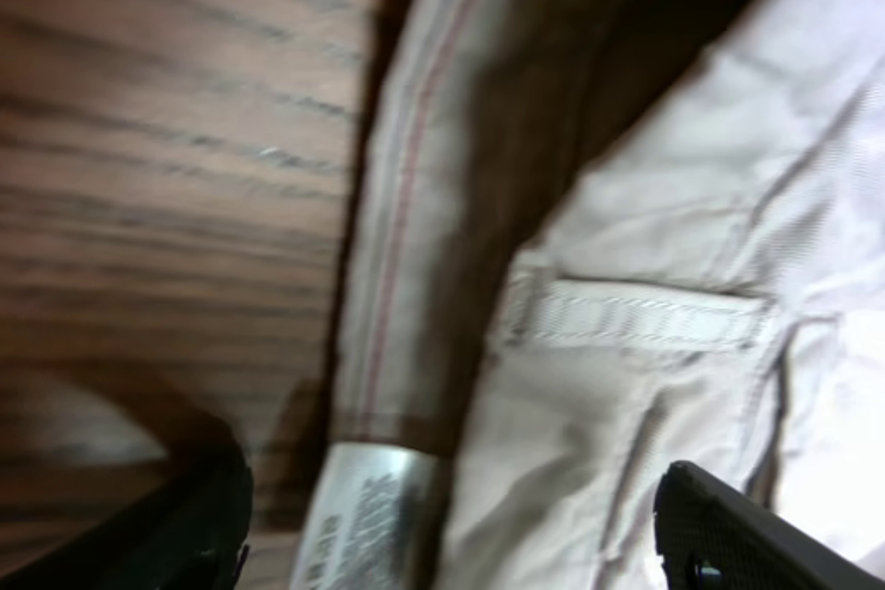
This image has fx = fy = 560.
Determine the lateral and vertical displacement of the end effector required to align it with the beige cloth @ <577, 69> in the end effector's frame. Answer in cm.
2.4 right, then 6.3 up
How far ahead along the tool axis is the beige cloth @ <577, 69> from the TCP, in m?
0.043
